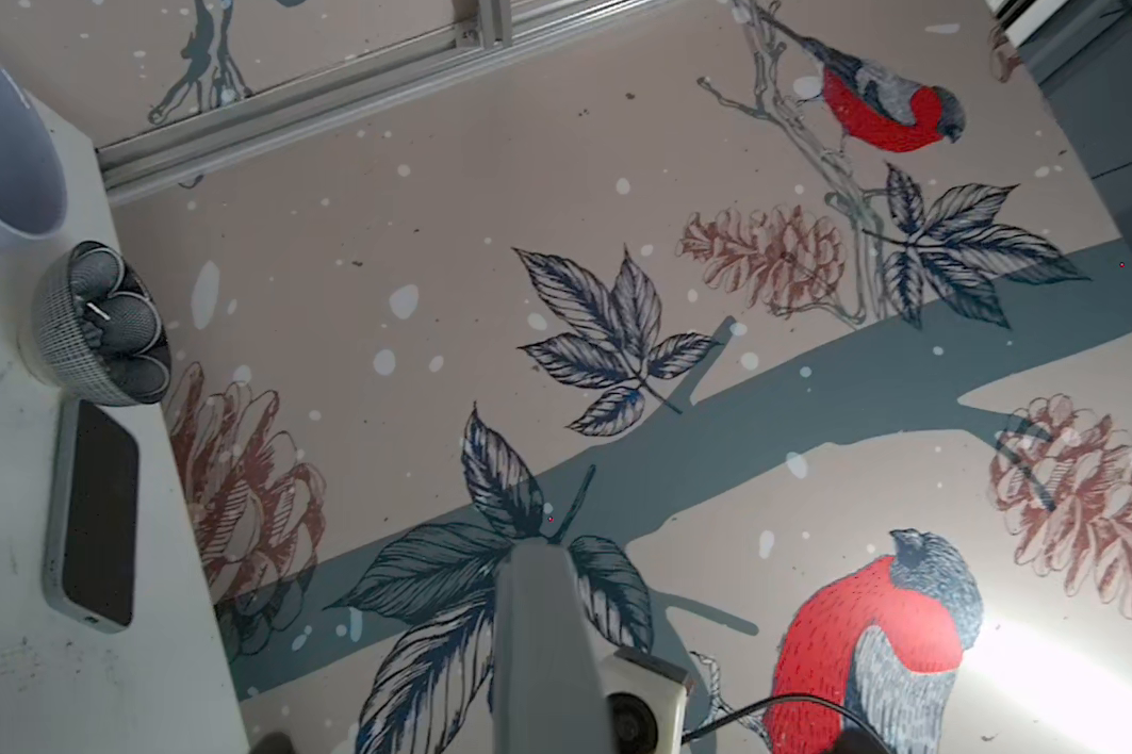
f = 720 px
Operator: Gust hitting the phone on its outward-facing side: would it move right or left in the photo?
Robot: right
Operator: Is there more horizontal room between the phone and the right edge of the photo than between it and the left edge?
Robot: yes
